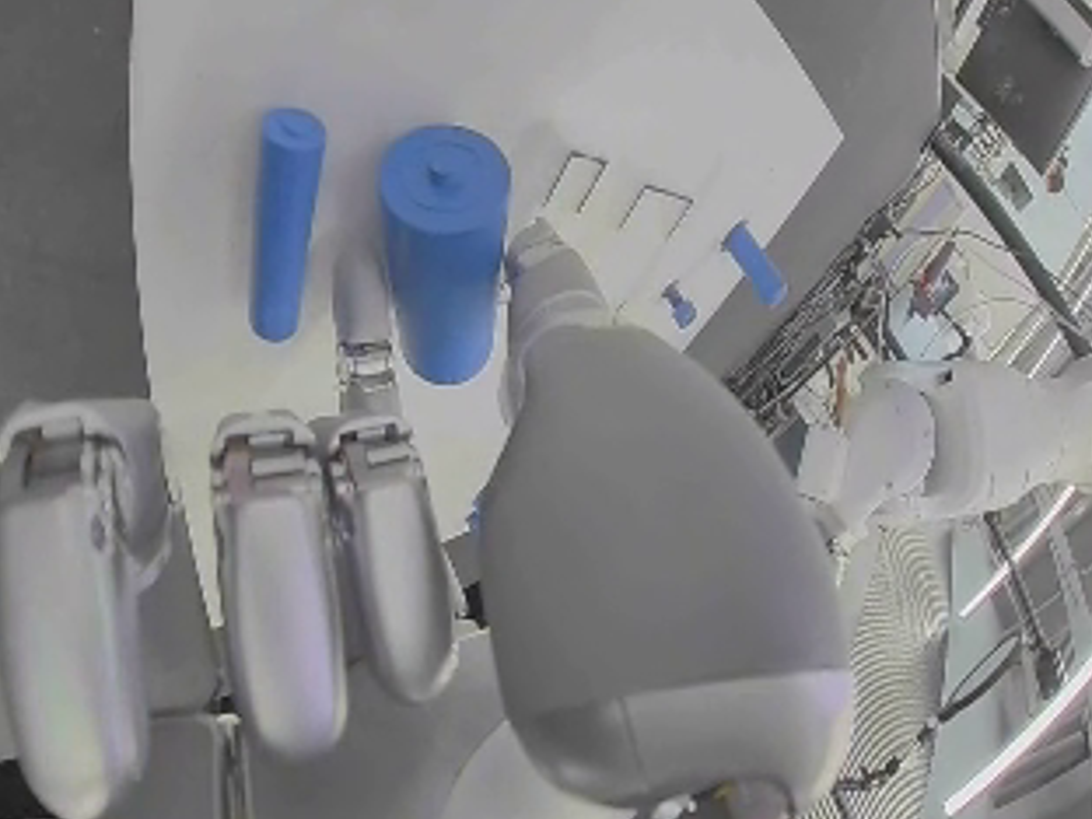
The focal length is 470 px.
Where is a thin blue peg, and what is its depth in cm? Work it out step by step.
Pixel: (288, 218)
Edges: (275, 341), (295, 111)
Size in the image = √((295 − 275)² + (341 − 111)²) = 231 px
Actual size ≈ 5.3 cm
Depth = focal length × actual size ÷ size in the image = 470 × 5.3 ÷ 231 = 10.8 cm
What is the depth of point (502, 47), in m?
0.11
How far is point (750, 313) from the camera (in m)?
0.46
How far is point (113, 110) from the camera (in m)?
0.08
